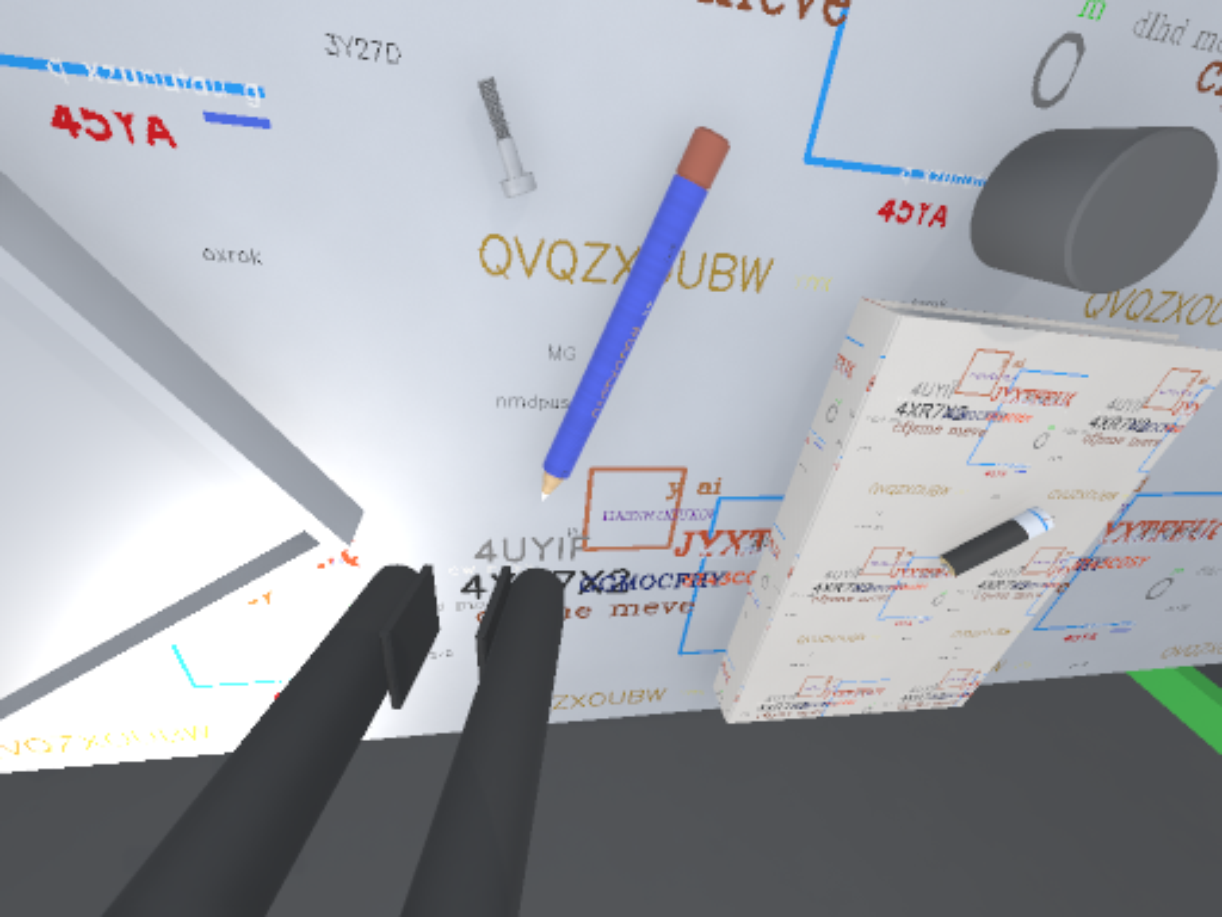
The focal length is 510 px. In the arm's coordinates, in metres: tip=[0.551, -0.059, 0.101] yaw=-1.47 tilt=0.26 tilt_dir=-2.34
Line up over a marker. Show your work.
Marker: pixel (636, 299)
Spot straight below the gripper: (489, 413)
Error right in the image ≈ 0.050 m
Error up in the image ≈ 0.042 m
Image right, in the arm's axes = (cos(yaw), sin(yaw)) = (cos(-1.47), sin(-1.47)) = (0.101, -0.995)
Image up, in the arm's axes = (-sin(yaw), cos(yaw)) = (0.995, 0.101)
Move = error right * image right + error up * image up = 0.050 * (0.101, -0.995) + 0.042 * (0.995, 0.101) = (0.047, -0.046) m
New position = tip + move = (0.551, -0.059) + (0.047, -0.046) = (0.598, -0.105) m
Length of the move = sqrt(0.047^2 + (-0.046)^2) = 0.066 m
Lined up to begin with (within 0.02 m)? 0.066 >= 0.02, so no
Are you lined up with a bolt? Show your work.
Bolt: pixel (504, 144)
Spot straight below the gripper: (489, 413)
Error right in the image ≈ 0.012 m
Error up in the image ≈ 0.083 m
Image right, in the arm's axes = (cos(yaw), sin(yaw)) = (cos(-1.47), sin(-1.47)) = (0.101, -0.995)
Image up, in the arm's axes = (-sin(yaw), cos(yaw)) = (0.995, 0.101)
Move = error right * image right + error up * image up = 0.012 * (0.101, -0.995) + 0.083 * (0.995, 0.101) = (0.084, -0.004) m
New position = tip + move = (0.551, -0.059) + (0.084, -0.004) = (0.635, -0.063) m
Length of the move = sqrt(0.084^2 + (-0.004)^2) = 0.084 m
Lined up (within 0.02 m)? 0.084 >= 0.02, so no
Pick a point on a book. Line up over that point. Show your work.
Book: pixel (936, 481)
Spot straight below the gripper: (489, 413)
Error right in the image ≈ 0.174 m
Error up in the image ≈ -0.030 m
Image right, in the arm's axes = (cos(yaw), sin(yaw)) = (cos(-1.47), sin(-1.47)) = (0.101, -0.995)
Image up, in the arm's axes = (-sin(yaw), cos(yaw)) = (0.995, 0.101)
Move = error right * image right + error up * image up = 0.174 * (0.101, -0.995) + (-0.030) * (0.995, 0.101) = (-0.012, -0.176) m
New position = tip + move = (0.551, -0.059) + (-0.012, -0.176) = (0.539, -0.235) m
Length of the move = sqrt((-0.012)^2 + (-0.176)^2) = 0.176 m
Lined up to begin with (within 0.02 m)? 0.176 >= 0.02, so no
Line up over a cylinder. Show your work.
Cylinder: pixel (1094, 204)
Spot straight below the gripper: (489, 413)
Error right in the image ≈ 0.170 m
Error up in the image ≈ 0.071 m
Image right, in the arm's axes = (cos(yaw), sin(yaw)) = (cos(-1.47), sin(-1.47)) = (0.101, -0.995)
Image up, in the arm's axes = (-sin(yaw), cos(yaw)) = (0.995, 0.101)
Move = error right * image right + error up * image up = 0.170 * (0.101, -0.995) + 0.071 * (0.995, 0.101) = (0.088, -0.162) m
New position = tip + move = (0.551, -0.059) + (0.088, -0.162) = (0.639, -0.221) m
Length of the move = sqrt(0.088^2 + (-0.162)^2) = 0.184 m
Lined up to begin with (within 0.02 m)? 0.184 >= 0.02, so no
